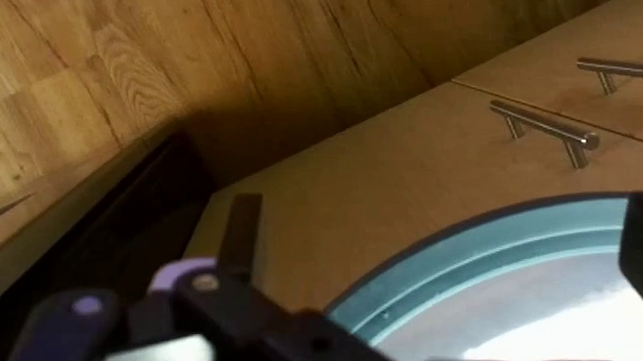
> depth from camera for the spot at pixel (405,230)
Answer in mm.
It's about 525 mm away.
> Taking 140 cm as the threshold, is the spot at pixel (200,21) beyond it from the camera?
no
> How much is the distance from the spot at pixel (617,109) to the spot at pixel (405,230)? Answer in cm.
About 19.4 cm, straight-line.
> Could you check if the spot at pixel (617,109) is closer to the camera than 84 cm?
yes
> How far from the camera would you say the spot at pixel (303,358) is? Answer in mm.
About 89 mm from the camera.
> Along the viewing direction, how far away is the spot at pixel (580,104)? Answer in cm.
Close to 59.0 cm.
